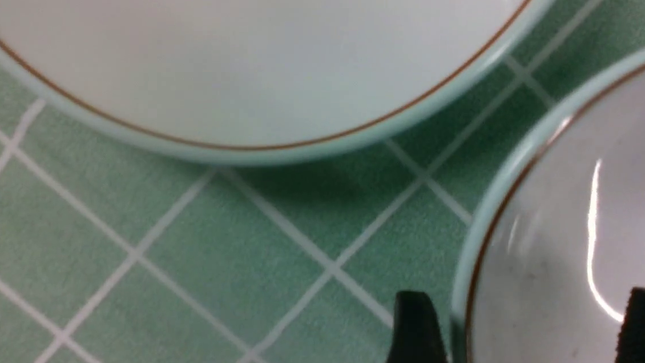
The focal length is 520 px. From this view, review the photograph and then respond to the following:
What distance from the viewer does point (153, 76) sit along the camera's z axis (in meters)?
0.141

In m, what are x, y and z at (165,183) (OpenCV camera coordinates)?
(-0.048, 0.001, 0.160)

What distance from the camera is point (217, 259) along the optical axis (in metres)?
0.164

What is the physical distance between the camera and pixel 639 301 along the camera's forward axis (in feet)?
0.368

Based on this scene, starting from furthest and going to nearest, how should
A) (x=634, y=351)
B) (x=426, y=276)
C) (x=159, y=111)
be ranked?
(x=426, y=276), (x=159, y=111), (x=634, y=351)

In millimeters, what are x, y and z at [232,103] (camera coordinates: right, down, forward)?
(-24, -21, 140)

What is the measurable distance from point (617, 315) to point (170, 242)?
0.142 meters

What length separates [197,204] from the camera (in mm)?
161

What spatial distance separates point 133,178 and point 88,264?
33 millimetres

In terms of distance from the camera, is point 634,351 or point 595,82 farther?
point 595,82

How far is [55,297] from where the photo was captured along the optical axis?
170 mm

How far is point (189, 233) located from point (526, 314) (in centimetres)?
10.9

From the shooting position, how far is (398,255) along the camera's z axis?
0.160 m

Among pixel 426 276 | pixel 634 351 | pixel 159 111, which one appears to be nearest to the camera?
pixel 634 351

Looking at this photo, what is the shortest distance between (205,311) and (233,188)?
0.042 m

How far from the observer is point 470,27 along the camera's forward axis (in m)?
0.131

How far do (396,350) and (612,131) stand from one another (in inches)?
4.04

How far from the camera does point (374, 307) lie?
16.4 centimetres

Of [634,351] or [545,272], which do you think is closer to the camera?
[634,351]

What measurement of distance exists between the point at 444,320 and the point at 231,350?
0.230ft

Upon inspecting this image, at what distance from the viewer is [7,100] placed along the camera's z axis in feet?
0.520

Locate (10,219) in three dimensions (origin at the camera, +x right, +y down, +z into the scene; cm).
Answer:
(-9.7, 1.2, 16.6)
